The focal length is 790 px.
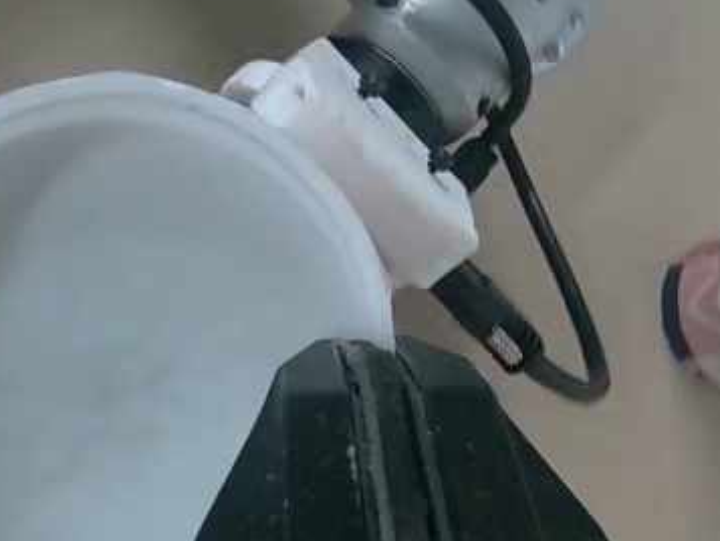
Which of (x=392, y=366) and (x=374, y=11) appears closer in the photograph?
(x=392, y=366)

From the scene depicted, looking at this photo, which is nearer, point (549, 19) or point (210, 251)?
point (210, 251)

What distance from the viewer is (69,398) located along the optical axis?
104 mm

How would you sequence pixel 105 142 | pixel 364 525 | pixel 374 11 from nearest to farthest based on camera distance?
pixel 364 525
pixel 105 142
pixel 374 11

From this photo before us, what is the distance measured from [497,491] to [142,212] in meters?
0.060

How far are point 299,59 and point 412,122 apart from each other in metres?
0.049

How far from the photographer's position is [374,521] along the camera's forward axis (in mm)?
61

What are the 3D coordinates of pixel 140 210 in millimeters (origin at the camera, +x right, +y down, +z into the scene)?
(-29, -8, 101)

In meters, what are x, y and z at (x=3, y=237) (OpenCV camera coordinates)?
(-0.045, -0.004, 0.096)

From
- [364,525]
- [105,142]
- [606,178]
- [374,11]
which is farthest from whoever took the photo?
[606,178]

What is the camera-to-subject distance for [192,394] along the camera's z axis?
0.353 ft

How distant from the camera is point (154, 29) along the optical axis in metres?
0.256

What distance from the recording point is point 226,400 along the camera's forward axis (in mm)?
108

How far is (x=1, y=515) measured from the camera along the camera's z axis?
96 millimetres

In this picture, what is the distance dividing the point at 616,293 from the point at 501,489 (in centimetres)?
27.3

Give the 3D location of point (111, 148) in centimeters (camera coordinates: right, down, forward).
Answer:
(-3.0, -1.5, 9.5)

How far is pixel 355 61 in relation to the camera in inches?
8.00

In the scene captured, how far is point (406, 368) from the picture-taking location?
0.254ft

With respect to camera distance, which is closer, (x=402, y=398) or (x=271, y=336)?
(x=402, y=398)

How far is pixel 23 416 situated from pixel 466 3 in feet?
0.495

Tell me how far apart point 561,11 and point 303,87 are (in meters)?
0.099

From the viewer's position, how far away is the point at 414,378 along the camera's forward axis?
0.076m

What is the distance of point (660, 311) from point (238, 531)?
11.86 inches
